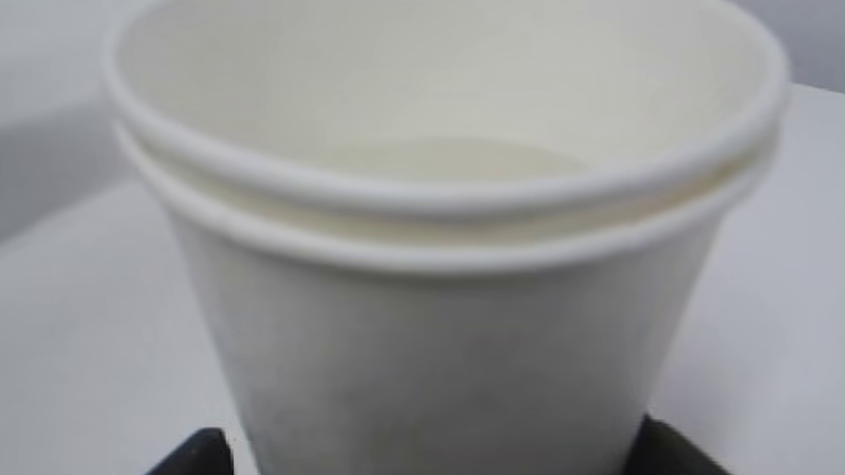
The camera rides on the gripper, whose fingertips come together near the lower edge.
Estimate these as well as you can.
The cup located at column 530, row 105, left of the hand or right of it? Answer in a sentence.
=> The cup located at column 530, row 105 lies to the gripper's right.
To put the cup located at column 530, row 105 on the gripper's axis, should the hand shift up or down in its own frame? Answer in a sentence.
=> To aim directly at the cup located at column 530, row 105, the end effector must shift, in its own frame, up.
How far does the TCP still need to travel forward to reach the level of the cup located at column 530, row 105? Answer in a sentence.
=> The cup located at column 530, row 105 lies ahead of the gripper tips, along the gripper axis, by 0.028 m.
